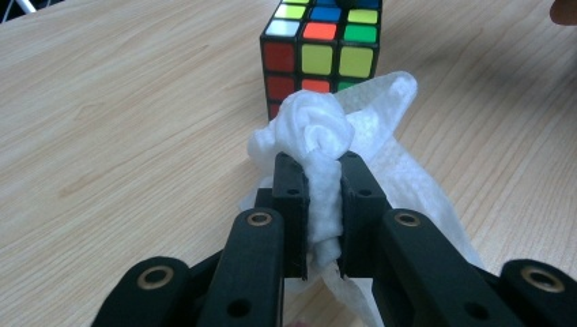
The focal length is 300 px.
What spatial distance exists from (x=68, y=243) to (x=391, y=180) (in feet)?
0.51

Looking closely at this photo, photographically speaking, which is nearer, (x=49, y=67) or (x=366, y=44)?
(x=366, y=44)

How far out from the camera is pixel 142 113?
0.20 metres

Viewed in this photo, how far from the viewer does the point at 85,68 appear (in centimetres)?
23.4

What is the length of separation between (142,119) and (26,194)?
0.07m

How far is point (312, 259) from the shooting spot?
88 millimetres

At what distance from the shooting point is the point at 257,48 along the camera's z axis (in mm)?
238

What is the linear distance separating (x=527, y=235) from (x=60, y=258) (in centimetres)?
22.1

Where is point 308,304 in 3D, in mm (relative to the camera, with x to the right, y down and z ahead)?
(8, 59, 123)

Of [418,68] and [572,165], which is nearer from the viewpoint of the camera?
[572,165]

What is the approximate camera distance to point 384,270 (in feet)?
0.24

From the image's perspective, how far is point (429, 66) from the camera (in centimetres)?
21.3

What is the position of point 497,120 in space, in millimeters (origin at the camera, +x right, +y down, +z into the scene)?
(128, -27, 179)

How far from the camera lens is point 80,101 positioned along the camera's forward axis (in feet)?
0.69

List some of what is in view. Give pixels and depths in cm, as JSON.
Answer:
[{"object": "cube", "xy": [320, 52], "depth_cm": 14.2}, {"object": "wipe", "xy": [320, 128], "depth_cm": 10.0}]

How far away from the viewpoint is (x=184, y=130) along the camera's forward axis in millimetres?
188

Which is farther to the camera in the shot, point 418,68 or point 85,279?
point 418,68

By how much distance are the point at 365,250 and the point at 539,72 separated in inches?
8.47
